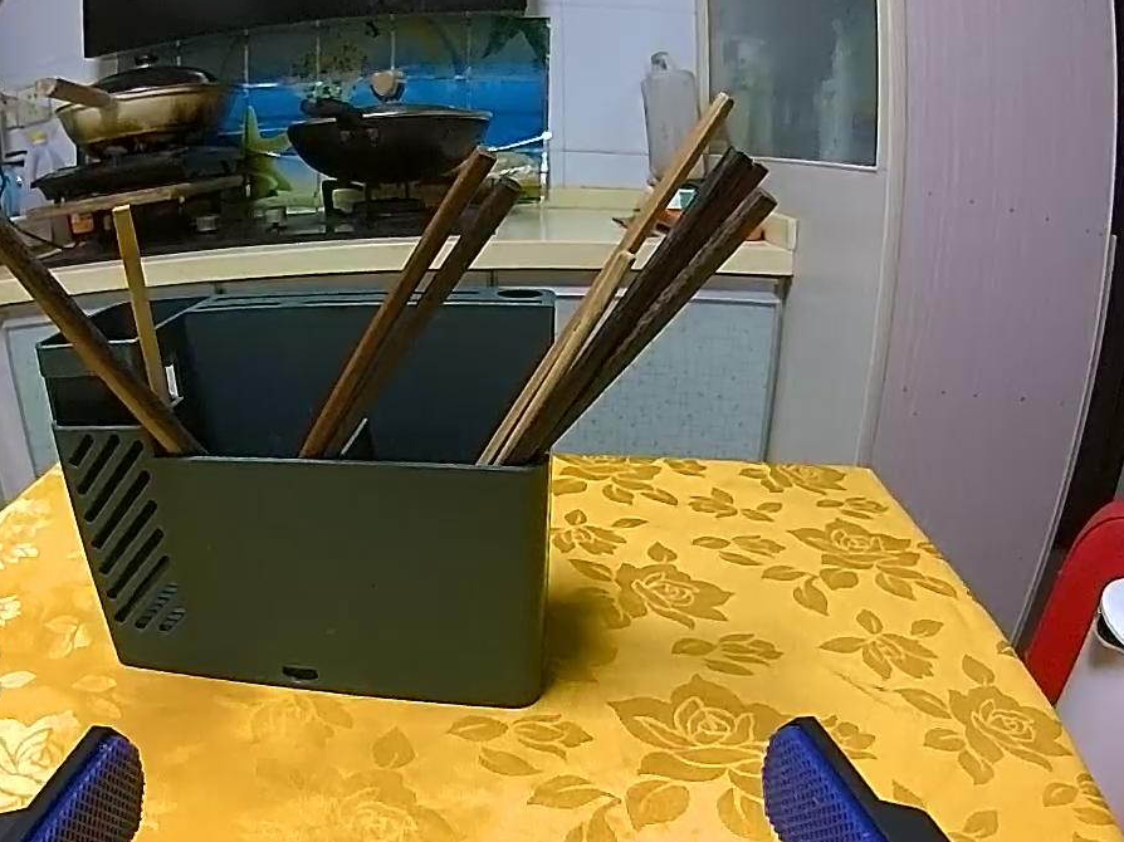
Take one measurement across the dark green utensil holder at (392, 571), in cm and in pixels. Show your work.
Real size ≈ 17.3 cm
Opposite edges: (296, 295), (296, 686)
Size in pixels = 686 - 295 = 391 px
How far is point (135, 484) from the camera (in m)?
0.307
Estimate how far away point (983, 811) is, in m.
0.245
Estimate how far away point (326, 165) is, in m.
1.094
